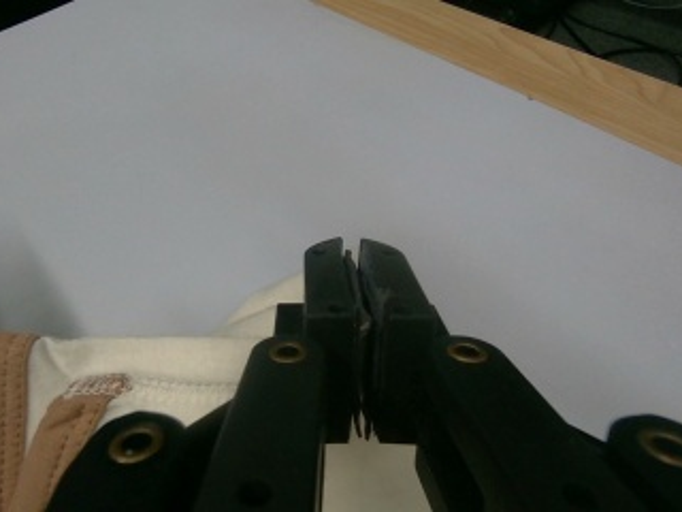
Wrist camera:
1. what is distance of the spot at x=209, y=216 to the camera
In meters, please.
Close to 0.241 m.
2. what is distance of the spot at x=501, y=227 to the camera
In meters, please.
Close to 0.228 m.
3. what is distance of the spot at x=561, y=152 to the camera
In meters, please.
Close to 0.257 m.
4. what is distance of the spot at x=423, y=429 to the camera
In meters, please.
Close to 0.078 m.
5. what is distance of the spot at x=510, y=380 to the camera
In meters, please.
Close to 0.068 m.
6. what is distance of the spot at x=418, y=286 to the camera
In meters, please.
Close to 0.089 m.
